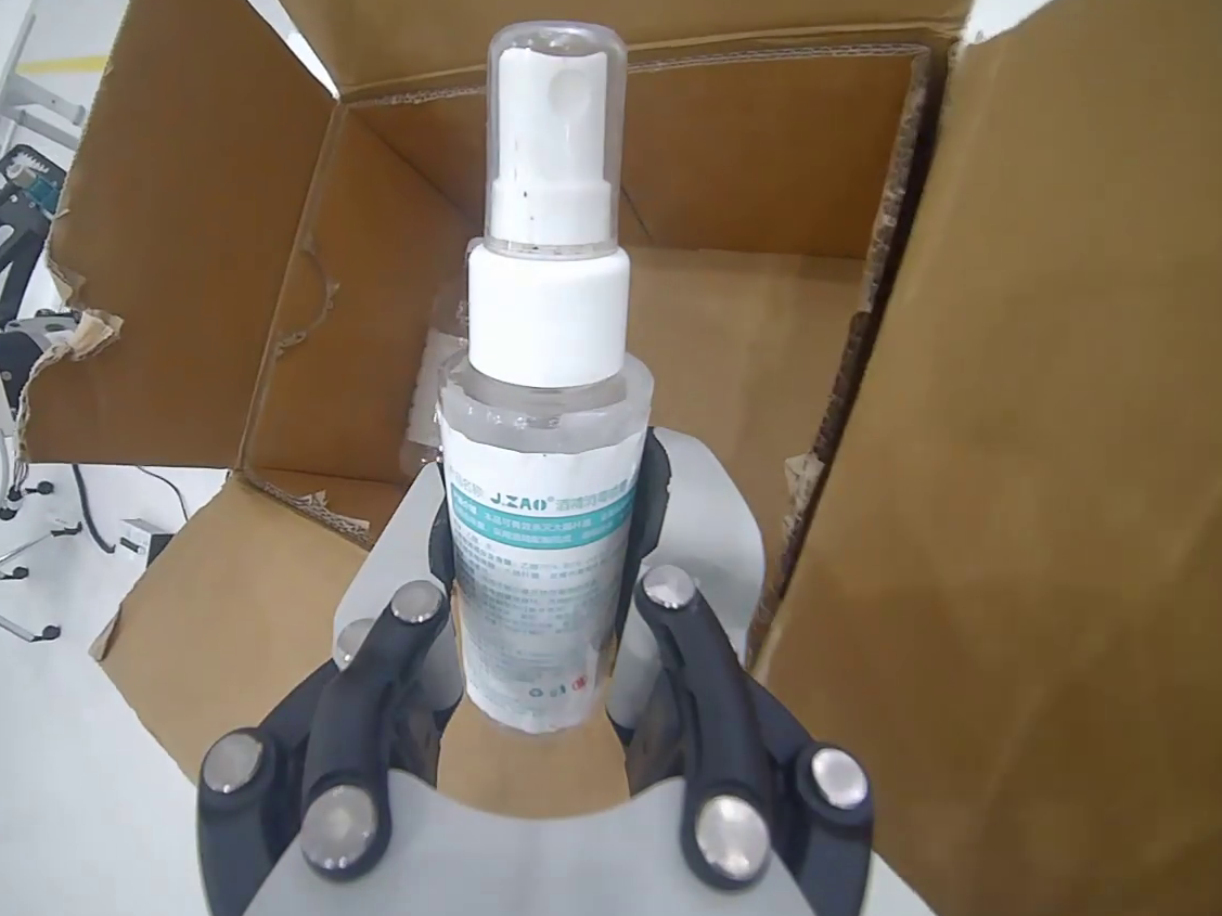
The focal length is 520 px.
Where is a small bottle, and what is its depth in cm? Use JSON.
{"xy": [545, 401], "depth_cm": 8.7}
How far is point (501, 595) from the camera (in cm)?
10.6
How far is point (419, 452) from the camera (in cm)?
40.4
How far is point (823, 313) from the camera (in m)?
0.300
